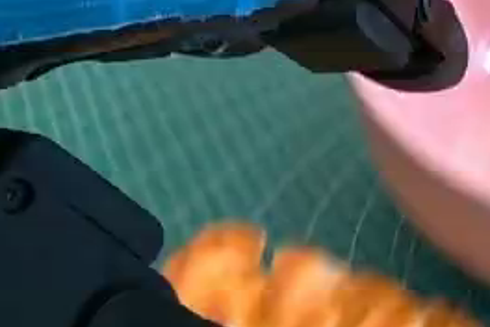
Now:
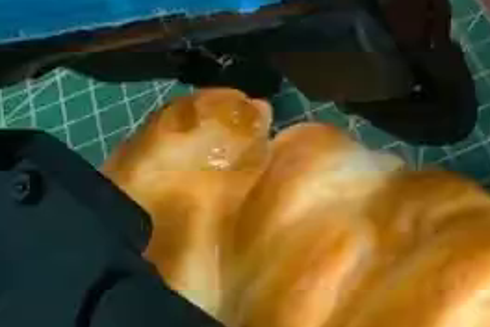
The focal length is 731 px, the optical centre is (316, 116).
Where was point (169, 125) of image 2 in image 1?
[207, 245]
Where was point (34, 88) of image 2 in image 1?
hidden
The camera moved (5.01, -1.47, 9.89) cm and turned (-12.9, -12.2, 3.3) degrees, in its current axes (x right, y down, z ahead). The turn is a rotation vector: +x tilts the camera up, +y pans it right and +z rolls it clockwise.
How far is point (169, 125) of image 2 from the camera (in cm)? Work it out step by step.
Match in image 1: (207, 245)
Lens distortion: small
Corrected for the turn = (207, 245) rotated by (12.9, 12.2, -3.3) degrees = (367, 80)
Parallax in x = 367 - 169 = 198 px
Pixels from centre = 367 - 316 = 51 px
Depth = (focal length · move right - pixels from centre · move ahead) / parallax = (731 · 5.01 - 51 · 9.89) / 198 = (3662.31 - 504.39) / 198 = 3157.92 / 198 = 15.9 cm
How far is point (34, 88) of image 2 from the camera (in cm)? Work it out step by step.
Match in image 1: hidden, so can't triangulate
Estimated depth ≈ 22.8 cm
